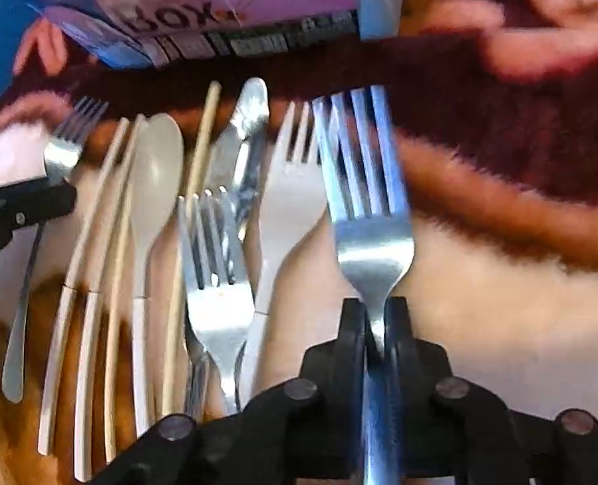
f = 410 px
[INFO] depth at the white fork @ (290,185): 14.9 cm
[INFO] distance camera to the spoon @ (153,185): 16.7 cm
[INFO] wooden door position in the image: not visible
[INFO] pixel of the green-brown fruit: not in view
